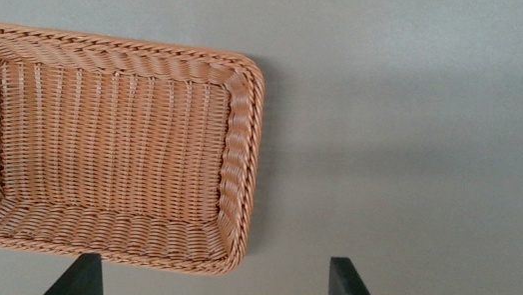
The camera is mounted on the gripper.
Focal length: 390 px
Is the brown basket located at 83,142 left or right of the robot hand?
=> left
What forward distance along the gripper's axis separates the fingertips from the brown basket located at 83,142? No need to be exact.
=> 31 centimeters
